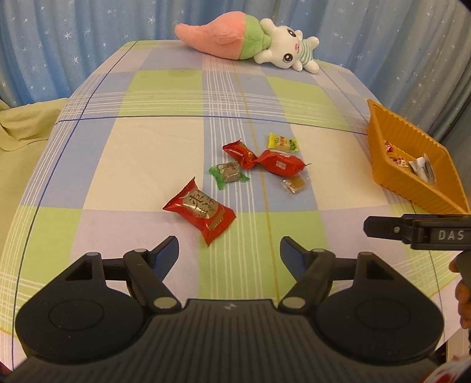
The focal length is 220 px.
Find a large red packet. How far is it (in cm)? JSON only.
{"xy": [200, 212], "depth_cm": 21.5}
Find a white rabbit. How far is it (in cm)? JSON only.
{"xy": [250, 41], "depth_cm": 43.1}
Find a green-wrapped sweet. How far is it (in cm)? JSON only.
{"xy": [227, 173], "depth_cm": 26.6}
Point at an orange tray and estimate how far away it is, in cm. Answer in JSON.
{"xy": [383, 141], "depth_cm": 28.1}
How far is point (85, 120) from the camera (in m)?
0.311
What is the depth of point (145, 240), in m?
0.218
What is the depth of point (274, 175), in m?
0.293
